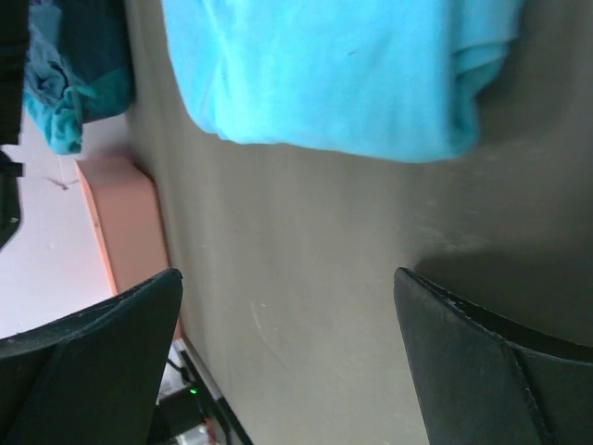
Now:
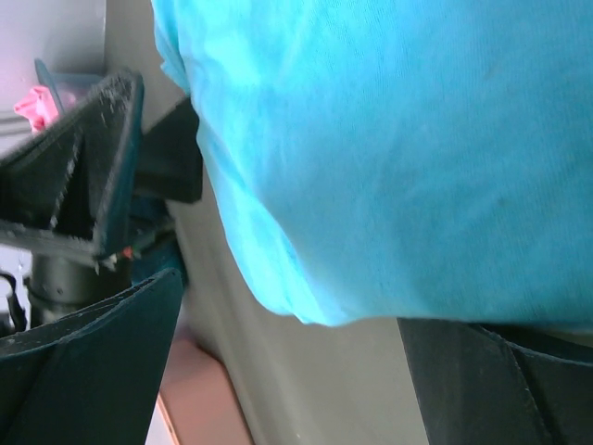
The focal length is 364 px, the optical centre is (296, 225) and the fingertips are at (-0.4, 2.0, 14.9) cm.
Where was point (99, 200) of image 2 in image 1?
out of view
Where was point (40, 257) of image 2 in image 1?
out of view
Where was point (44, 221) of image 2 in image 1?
out of view
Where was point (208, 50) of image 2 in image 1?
out of view
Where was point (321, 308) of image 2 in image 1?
[236, 123]
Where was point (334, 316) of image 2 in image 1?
[243, 132]
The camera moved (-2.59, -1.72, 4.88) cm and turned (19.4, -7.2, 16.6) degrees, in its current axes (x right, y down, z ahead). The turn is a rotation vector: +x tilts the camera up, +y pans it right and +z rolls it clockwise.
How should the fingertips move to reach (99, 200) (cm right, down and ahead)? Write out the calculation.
Same point in image 1: out of view, so can't triangulate
Depth by eye ≈ 16.8 cm
Right of the camera = (x − centre x) × depth ÷ focal length = (99 − 296) × 16.8 ÷ 364 = -9.1 cm
Down from the camera = (y − centre y) × depth ÷ focal length = (200 − 225) × 16.8 ÷ 364 = -1.2 cm
From the fingertips = (right, down, depth) − fingertips = (-9.1, -1.2, 16.8) − (-0.4, 2.0, 14.9) = (-8.7, -3.2, 1.9) cm
Between the fingers? no
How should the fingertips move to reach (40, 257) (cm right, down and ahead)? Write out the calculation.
Same point in image 1: out of view, so can't triangulate
Depth by eye ≈ 21.1 cm
Right of the camera ≈ -15.1 cm
Down from the camera ≈ 1.9 cm
From the fingertips = (right, down, depth) − fingertips = (-15.1, 1.9, 21.1) − (-0.4, 2.0, 14.9) = (-14.7, -0.1, 6.2) cm
Between the fingers? no
